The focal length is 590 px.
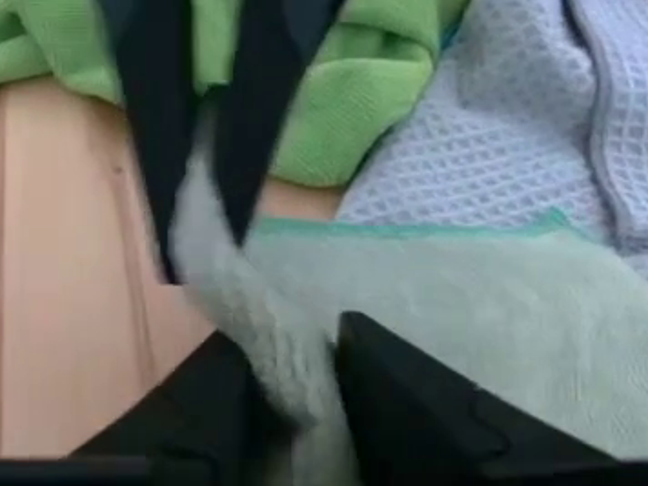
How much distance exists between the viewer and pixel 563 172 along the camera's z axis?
0.239 m

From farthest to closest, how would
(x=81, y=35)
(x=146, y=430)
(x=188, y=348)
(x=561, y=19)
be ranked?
(x=561, y=19) > (x=81, y=35) > (x=188, y=348) > (x=146, y=430)

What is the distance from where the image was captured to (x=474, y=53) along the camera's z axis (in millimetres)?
264

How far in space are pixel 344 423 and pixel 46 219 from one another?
15.8cm

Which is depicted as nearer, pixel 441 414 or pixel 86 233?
pixel 441 414

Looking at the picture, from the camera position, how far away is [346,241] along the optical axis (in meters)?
0.198

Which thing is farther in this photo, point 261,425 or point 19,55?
point 19,55

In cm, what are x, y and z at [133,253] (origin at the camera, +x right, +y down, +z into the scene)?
(-6.8, 0.4, 20.3)

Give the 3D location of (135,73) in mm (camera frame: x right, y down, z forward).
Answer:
(-30, -27, 91)

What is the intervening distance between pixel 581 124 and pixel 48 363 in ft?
0.725

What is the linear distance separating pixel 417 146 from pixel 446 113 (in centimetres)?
2.4

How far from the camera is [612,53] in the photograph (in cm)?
26.1

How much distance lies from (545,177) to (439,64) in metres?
0.067

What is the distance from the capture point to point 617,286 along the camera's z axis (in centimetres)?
19.7

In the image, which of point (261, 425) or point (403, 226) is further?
point (403, 226)

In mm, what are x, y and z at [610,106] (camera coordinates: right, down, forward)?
(112, -54, 253)

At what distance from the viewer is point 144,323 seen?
7.39 inches

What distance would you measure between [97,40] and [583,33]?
0.673 ft

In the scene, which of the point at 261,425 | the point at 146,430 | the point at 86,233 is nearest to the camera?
the point at 146,430

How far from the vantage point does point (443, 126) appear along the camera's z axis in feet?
0.770

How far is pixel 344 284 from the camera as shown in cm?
17.9

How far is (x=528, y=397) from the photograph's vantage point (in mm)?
165

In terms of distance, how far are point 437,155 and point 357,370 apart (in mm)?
150
